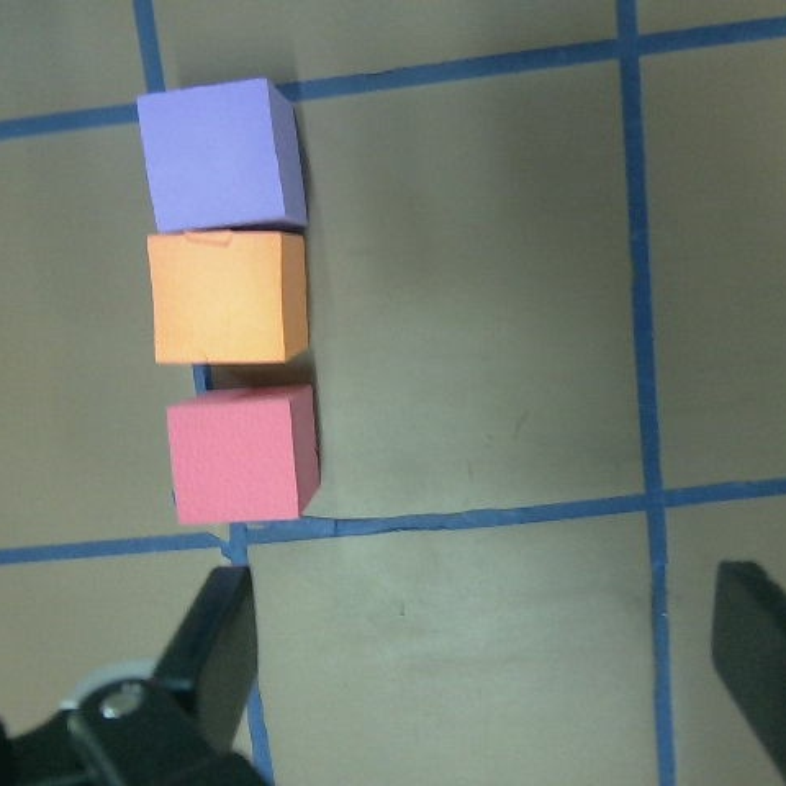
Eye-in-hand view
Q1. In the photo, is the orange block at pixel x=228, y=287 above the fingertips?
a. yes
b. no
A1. a. yes

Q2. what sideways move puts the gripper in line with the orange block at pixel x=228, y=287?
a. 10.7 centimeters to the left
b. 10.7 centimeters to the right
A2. a. 10.7 centimeters to the left

